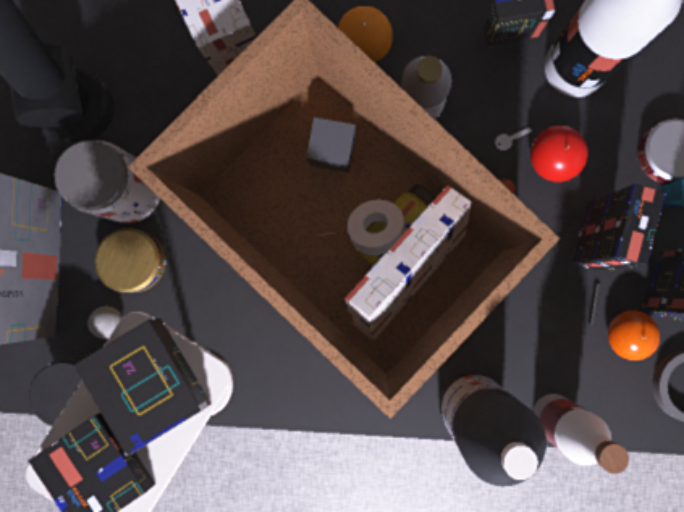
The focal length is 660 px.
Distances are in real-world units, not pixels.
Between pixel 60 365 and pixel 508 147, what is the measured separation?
643 millimetres

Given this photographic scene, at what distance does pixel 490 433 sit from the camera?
24.90 inches

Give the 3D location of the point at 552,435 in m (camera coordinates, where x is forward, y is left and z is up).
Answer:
(0.789, -0.256, -0.219)

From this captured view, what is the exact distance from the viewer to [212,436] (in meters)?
1.719

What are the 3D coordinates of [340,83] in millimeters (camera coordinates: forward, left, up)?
(852, 1, 223)

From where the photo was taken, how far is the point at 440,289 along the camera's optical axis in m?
0.904

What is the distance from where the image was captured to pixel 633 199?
0.732 meters

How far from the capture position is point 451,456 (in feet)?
5.532

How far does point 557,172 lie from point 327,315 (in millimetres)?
363

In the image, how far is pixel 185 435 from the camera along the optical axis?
64.7 cm

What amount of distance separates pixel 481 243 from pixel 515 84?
230 millimetres

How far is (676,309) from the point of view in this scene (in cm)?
78.5

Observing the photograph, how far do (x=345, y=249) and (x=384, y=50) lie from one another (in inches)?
10.73

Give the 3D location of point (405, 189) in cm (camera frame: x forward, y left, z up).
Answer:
(91.3, -8.8, 9.2)

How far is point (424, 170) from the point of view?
2.884 feet

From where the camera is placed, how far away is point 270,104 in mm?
863
